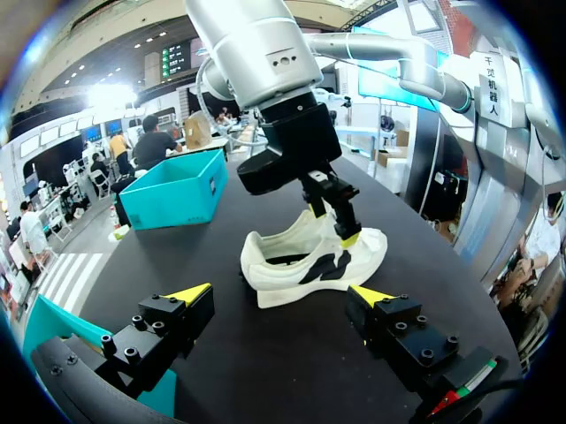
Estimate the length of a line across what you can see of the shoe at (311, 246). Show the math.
Actual size ≈ 13.4 cm
Edge pixels: (304, 211), (321, 289)
Size in the image = sqrt((321 - 304)^2 + (289 - 211)^2) = 80 px
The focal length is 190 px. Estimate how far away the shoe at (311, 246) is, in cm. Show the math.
Depth = focal length * actual size / size in the image = 190 * 13.4 / 80 = 31.8 cm
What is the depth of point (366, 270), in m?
0.29
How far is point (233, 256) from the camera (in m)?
0.39
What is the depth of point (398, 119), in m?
2.65
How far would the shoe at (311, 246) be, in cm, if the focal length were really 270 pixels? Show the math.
Depth = focal length * actual size / size in the image = 270 * 13.4 / 80 = 45.2 cm
